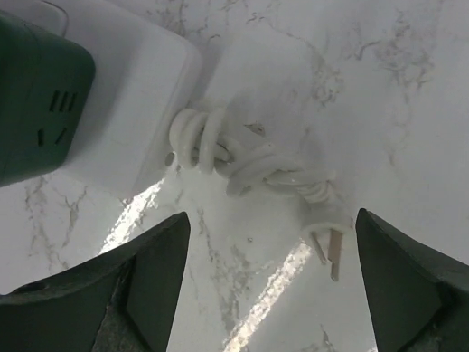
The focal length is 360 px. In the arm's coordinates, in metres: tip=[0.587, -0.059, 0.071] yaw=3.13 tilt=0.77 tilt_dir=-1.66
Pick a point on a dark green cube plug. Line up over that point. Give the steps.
Dark green cube plug: pixel (26, 95)
Going straight down, the gripper lands at: (266, 201)
Gap right in the picture ≈ -0.083 m
Gap up in the picture ≈ 0.050 m
Picture right, in the arm's axes = (cos(yaw), sin(yaw)) = (cos(3.13), sin(3.13)) = (-1.000, 0.012)
Picture up, in the arm's axes = (-sin(yaw), cos(yaw)) = (-0.012, -1.000)
Move = gap right * picture right + gap up * picture up = -0.083 * (-1.000, 0.012) + 0.050 * (-0.012, -1.000) = (0.082, -0.051) m
New position = tip + move = (0.587, -0.059) + (0.082, -0.051) = (0.669, -0.110) m
Distance to move = sqrt(0.082^2 + (-0.051)^2) = 0.097 m
Lined up before the move (within 0.02 m)? 0.097 >= 0.02, so no
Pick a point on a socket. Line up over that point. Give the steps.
Socket: pixel (136, 86)
Going straight down, the gripper lands at: (266, 201)
Gap right in the picture ≈ -0.059 m
Gap up in the picture ≈ 0.058 m
Picture right, in the arm's axes = (cos(yaw), sin(yaw)) = (cos(3.13), sin(3.13)) = (-1.000, 0.012)
Picture up, in the arm's axes = (-sin(yaw), cos(yaw)) = (-0.012, -1.000)
Move = gap right * picture right + gap up * picture up = -0.059 * (-1.000, 0.012) + 0.058 * (-0.012, -1.000) = (0.058, -0.059) m
New position = tip + move = (0.587, -0.059) + (0.058, -0.059) = (0.645, -0.118) m
Distance to move = sqrt(0.058^2 + (-0.059)^2) = 0.083 m
Lined up before the move (within 0.02 m)? 0.083 >= 0.02, so no
